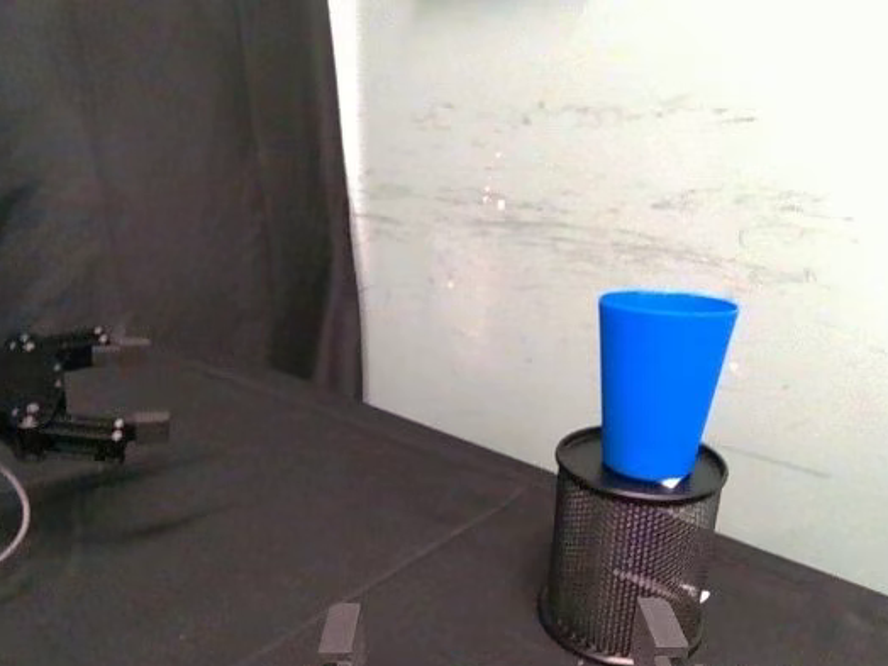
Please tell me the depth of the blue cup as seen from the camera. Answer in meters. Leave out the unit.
0.29
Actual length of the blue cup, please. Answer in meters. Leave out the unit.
0.09
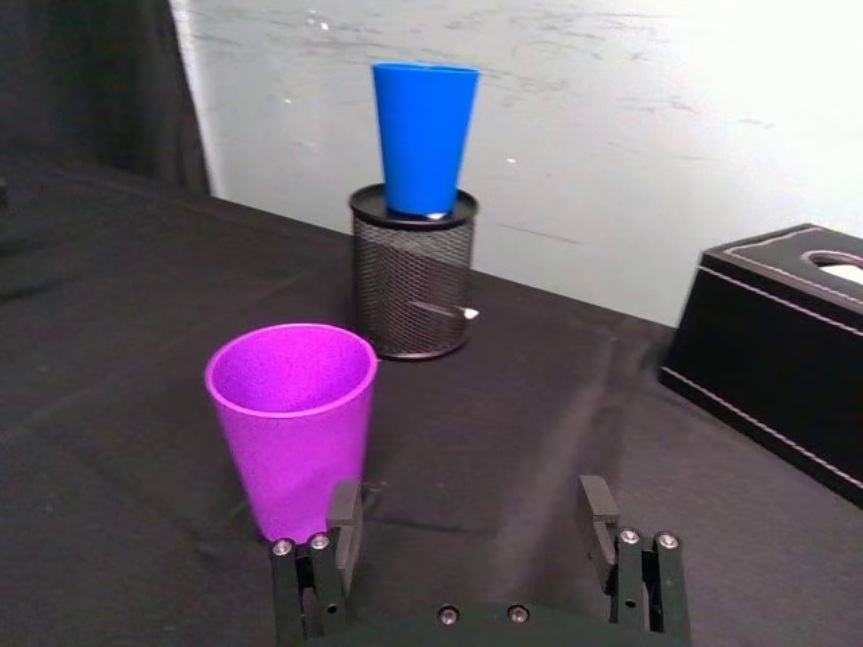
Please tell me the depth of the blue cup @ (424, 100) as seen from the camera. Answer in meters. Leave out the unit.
0.29
